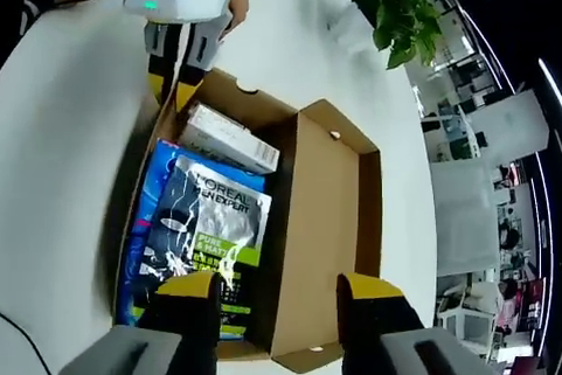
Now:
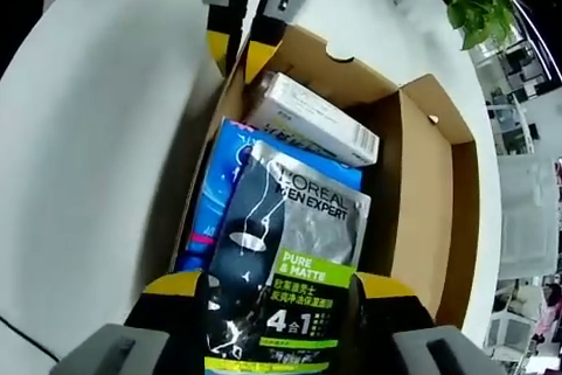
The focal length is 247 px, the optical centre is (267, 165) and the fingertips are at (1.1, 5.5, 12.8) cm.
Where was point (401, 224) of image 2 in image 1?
[291, 218]
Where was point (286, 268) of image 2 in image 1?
[202, 245]
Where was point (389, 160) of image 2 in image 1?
[287, 169]
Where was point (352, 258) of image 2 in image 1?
[255, 242]
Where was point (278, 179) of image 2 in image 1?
[194, 182]
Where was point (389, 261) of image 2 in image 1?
[283, 245]
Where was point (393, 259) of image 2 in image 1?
[285, 244]
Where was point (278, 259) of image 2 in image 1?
[195, 239]
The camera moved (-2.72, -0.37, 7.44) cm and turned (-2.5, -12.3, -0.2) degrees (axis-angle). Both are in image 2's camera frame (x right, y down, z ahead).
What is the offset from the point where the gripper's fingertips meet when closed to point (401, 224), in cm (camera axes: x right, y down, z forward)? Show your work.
Match in image 1: (291, 218)
Lens distortion: too large to triangulate
Depth: about 17.6 cm
Right of the camera: about 10.9 cm
Down from the camera: about 4.9 cm
From the fingertips = (right, down, depth) - fingertips = (10.9, 4.9, 17.6) - (1.1, 5.5, 12.8) = (9.8, -0.6, 4.8) cm
If I closed now, would that point be between the fingertips? no
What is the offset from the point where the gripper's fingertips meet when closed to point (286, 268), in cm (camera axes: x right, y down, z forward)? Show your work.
Match in image 1: (202, 245)
Lens distortion: small
Without the rotation = (202, 245) rotated by (2.5, 12.3, 0.2) degrees = (257, 231)
Parallax in y = 231 - 268 = -37 px
Pixels from centre = 231 - 165 = 66 px
Depth = (focal length * move down - pixels from centre * move ahead) / parallax = (247 * (-0.37) - 66 * 7.44) / (-37) = (-91.39 - 491.04) / (-37) = -582.43 / (-37) = 15.7 cm
Right of the camera: about 1.3 cm
Down from the camera: about 7.0 cm
From the fingertips = (right, down, depth) - fingertips = (1.3, 7.0, 15.7) - (1.1, 5.5, 12.8) = (0.2, 1.5, 2.9) cm
If I closed now, would that point be between the fingertips? no
